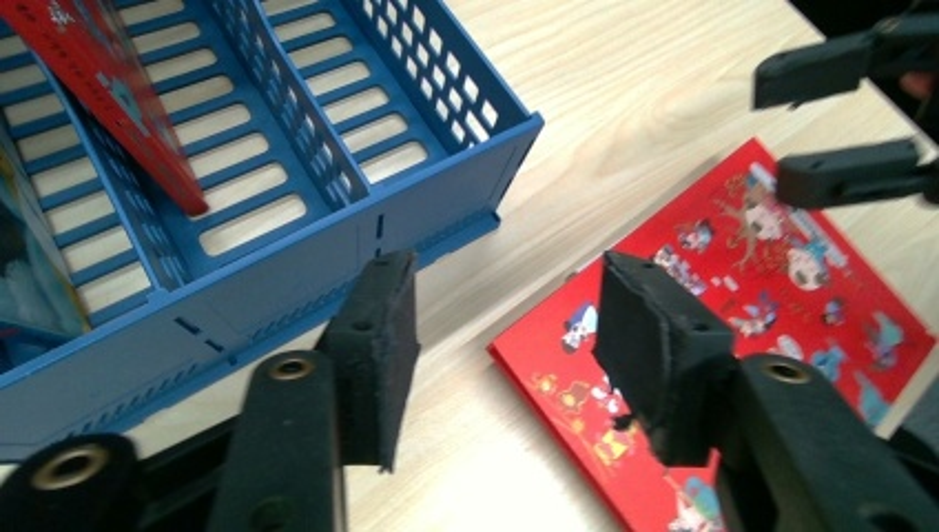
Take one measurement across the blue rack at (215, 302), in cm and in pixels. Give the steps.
Physical size ≈ 23.1 cm
Edge pixels: (56, 229), (490, 229)
Size in the image = 490 - 56 = 434 px
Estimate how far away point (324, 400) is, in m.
0.064
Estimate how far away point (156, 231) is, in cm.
21.3
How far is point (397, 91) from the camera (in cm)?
31.5
